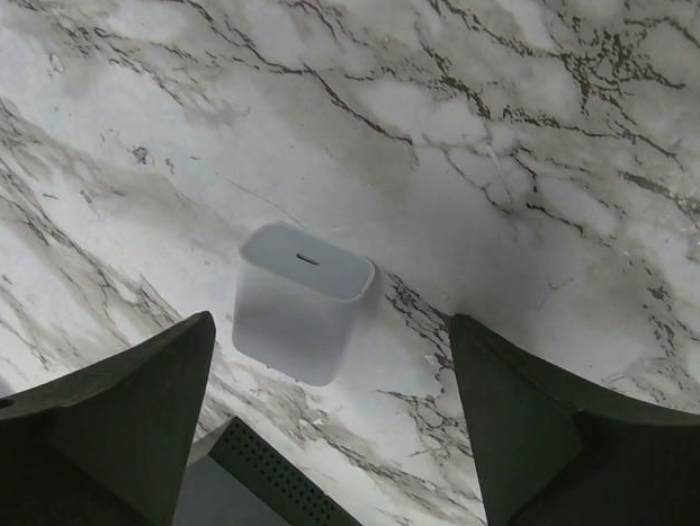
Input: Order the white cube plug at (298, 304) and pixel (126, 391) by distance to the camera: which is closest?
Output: pixel (126, 391)
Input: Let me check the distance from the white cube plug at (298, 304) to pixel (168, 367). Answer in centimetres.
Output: approximately 4.2 centimetres
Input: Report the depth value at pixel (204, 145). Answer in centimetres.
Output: approximately 15.3 centimetres
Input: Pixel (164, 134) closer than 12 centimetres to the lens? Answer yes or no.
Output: no
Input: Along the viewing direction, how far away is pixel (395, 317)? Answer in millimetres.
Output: approximately 160 millimetres
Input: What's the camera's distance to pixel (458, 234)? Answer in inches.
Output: approximately 5.3 inches
